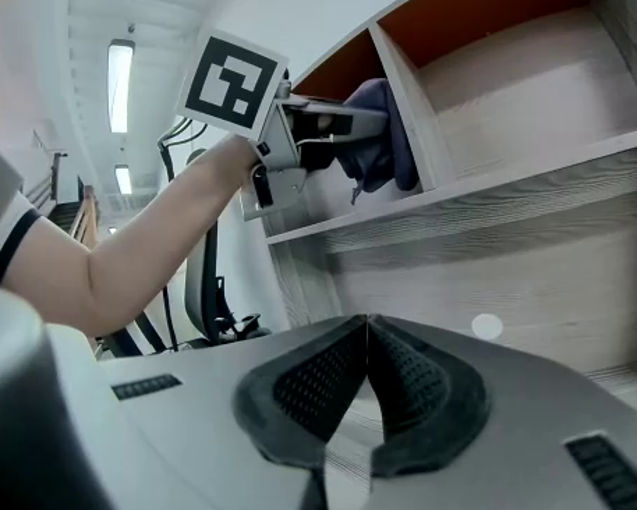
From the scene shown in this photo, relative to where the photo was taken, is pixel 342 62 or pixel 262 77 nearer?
pixel 262 77

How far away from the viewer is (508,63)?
0.419ft

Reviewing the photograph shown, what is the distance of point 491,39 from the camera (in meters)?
0.126

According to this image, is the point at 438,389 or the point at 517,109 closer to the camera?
the point at 438,389

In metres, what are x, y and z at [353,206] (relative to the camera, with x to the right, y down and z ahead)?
(0.065, -0.091, 0.391)

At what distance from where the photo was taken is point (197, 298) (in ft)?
2.088

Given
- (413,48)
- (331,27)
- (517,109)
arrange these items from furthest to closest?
(331,27) > (413,48) > (517,109)

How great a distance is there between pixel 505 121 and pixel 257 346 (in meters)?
0.335

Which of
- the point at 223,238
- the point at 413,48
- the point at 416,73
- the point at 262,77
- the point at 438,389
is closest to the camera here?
the point at 438,389

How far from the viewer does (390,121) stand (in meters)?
0.177

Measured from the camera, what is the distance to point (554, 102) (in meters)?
0.108

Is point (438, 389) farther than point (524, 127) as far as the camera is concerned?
No

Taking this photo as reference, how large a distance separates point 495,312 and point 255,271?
2.324 ft

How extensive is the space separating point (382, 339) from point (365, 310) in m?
0.345

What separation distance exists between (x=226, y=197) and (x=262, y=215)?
0.041 meters

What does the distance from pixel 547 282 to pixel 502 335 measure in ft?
0.358

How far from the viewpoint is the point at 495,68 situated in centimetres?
14.3

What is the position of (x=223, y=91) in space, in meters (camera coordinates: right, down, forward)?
(-0.071, -0.106, 0.117)

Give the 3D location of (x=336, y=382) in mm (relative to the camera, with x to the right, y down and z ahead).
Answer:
(6, 58, 92)

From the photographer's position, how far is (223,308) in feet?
2.425

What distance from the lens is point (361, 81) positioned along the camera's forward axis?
25.3 cm

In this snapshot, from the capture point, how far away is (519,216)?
183 mm

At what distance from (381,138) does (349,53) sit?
13.2 cm
